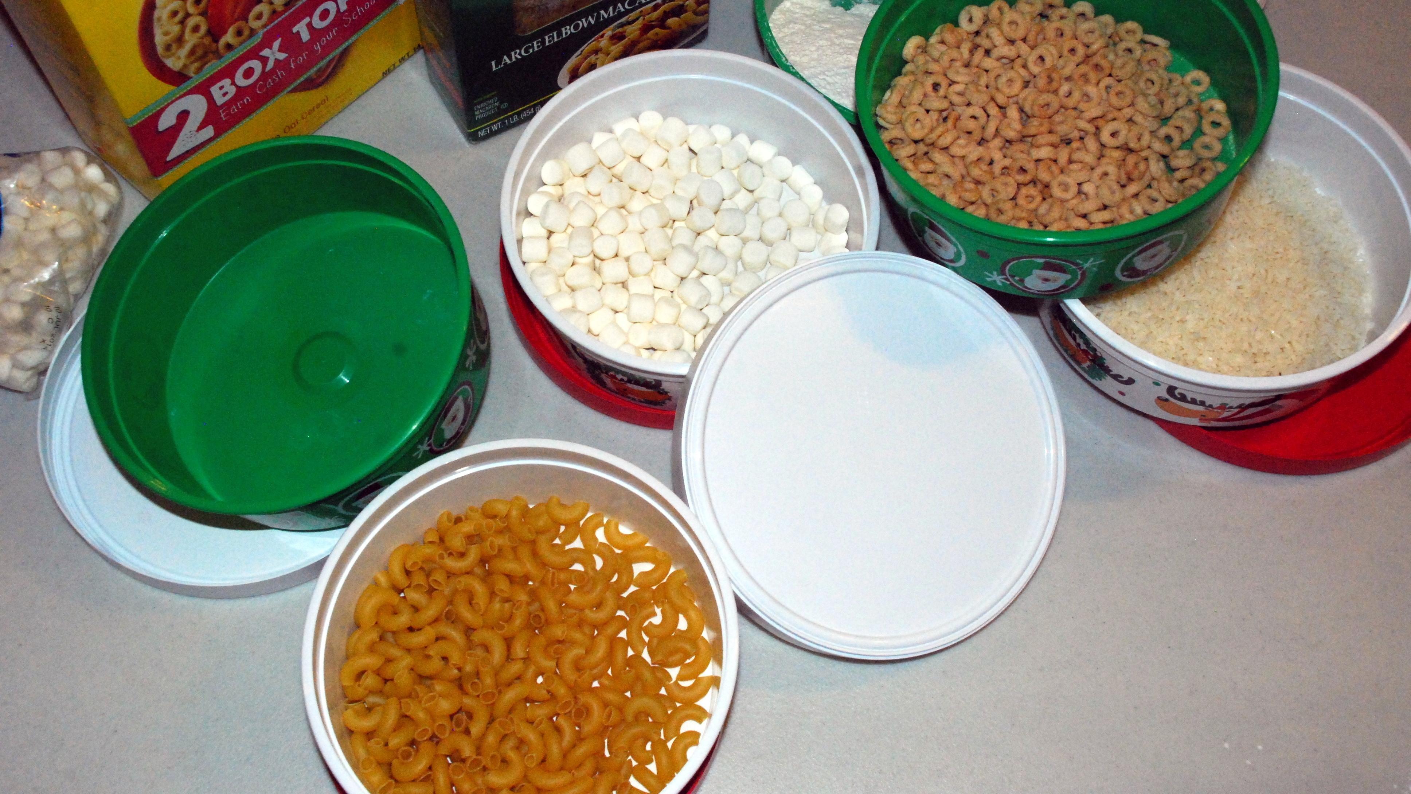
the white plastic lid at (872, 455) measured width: 17 centimeters
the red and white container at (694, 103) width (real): 16 centimeters
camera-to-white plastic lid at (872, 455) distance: 64 centimeters
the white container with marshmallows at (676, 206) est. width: 16 centimeters
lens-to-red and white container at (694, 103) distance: 72 centimeters
